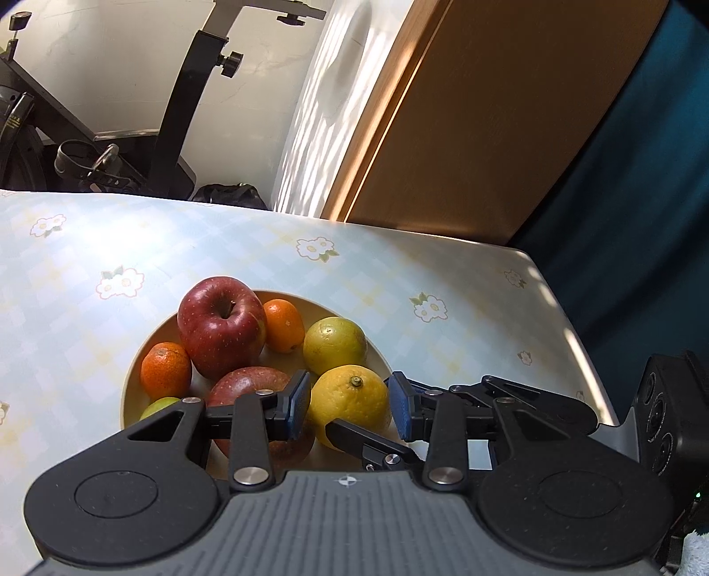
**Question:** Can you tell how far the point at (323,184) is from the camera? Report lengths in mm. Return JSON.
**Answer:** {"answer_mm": 526}

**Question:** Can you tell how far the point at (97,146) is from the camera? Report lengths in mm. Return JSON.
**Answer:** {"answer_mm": 423}

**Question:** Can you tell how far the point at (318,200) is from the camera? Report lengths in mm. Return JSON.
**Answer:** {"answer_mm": 553}

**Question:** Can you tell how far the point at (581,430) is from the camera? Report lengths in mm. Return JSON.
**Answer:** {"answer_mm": 145}

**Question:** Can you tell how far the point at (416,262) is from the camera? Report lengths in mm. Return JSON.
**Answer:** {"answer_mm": 392}

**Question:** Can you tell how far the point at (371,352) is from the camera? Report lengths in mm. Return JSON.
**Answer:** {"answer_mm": 256}

